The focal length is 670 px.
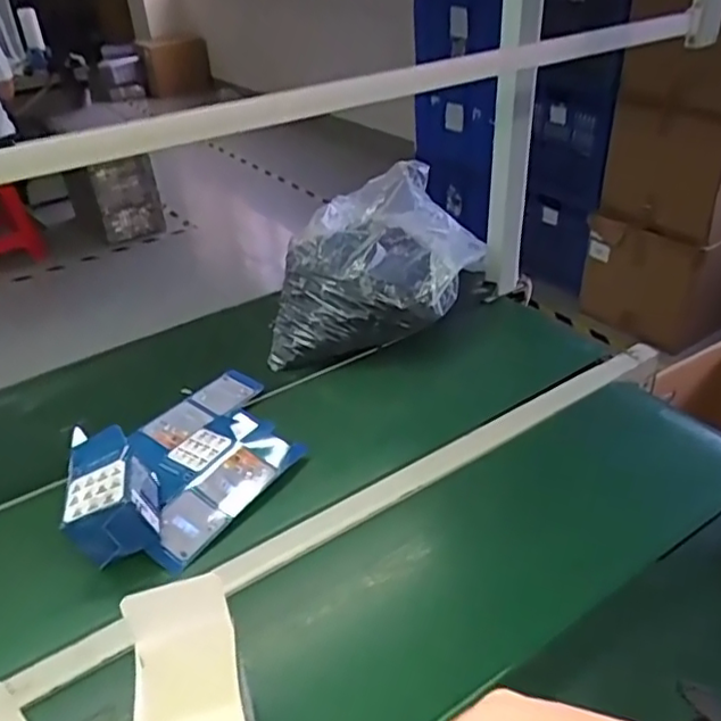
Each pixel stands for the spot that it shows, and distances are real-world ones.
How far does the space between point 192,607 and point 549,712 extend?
351mm

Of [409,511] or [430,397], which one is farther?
[430,397]

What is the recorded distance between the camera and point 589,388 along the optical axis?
3.289 feet

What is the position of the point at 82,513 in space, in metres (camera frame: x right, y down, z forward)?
(-0.300, 0.165, 0.722)

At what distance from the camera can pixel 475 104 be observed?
2.18 metres

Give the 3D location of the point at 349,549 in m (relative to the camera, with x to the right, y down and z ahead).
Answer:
(-0.013, 0.229, 0.809)

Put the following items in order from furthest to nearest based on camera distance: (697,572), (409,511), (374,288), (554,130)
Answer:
(554,130) → (374,288) → (409,511) → (697,572)

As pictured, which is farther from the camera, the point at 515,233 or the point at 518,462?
the point at 515,233

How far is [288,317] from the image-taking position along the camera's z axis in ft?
3.46

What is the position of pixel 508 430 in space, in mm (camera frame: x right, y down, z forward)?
(207, 98, 934)

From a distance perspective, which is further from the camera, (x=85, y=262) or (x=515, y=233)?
(x=85, y=262)

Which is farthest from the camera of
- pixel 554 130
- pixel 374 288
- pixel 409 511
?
pixel 554 130

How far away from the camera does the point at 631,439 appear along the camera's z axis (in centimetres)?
97.9

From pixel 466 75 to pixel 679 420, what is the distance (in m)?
0.64

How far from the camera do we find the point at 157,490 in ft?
2.66

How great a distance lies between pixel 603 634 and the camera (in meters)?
0.66

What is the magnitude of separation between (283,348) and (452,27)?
1.60 metres

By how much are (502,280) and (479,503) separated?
1.463 ft

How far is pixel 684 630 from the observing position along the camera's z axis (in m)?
0.66

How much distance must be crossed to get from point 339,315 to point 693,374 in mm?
817

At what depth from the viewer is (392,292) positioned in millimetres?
997

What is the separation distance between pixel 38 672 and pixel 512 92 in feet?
2.80

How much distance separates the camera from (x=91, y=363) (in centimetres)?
98.3
